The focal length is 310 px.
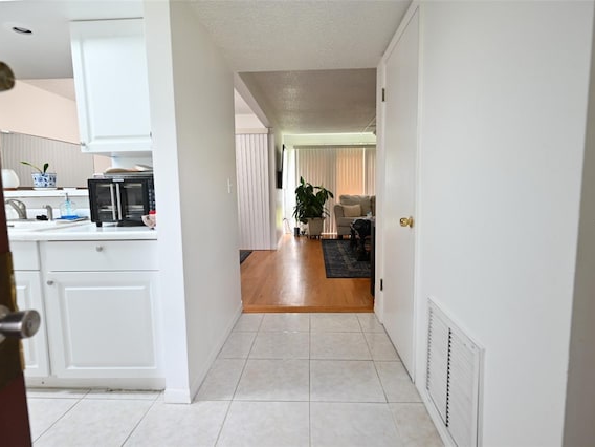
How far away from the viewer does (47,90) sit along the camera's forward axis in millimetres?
3232

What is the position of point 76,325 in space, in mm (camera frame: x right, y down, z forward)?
(-1131, 524, 1581)

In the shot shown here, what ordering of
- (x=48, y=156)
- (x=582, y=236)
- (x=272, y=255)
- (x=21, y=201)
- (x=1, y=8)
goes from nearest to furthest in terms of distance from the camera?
(x=582, y=236), (x=1, y=8), (x=21, y=201), (x=48, y=156), (x=272, y=255)

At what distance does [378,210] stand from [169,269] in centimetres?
163

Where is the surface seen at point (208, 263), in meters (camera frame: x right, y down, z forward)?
(-0.55, 0.25, 1.90)

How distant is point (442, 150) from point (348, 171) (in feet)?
19.6

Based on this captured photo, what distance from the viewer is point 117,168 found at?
6.29ft

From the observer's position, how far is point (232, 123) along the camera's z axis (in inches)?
100

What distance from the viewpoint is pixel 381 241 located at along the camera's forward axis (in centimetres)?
240

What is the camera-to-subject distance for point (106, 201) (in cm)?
177

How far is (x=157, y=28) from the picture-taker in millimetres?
1385

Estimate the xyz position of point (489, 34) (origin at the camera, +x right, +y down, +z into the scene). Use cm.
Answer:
(58, -57, 93)

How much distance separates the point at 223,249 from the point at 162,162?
0.93 metres

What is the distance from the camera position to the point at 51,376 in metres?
1.64

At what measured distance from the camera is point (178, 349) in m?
1.54

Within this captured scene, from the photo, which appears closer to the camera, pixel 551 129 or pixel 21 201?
pixel 551 129

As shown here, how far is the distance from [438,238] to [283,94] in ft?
10.8

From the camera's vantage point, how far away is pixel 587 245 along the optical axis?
0.63 m

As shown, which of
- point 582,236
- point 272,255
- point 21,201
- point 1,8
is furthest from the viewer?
point 272,255

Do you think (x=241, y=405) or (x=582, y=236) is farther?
(x=241, y=405)

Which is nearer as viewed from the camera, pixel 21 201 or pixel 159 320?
pixel 159 320

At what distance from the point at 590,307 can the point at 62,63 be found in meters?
3.12

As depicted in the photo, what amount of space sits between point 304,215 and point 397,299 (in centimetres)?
464
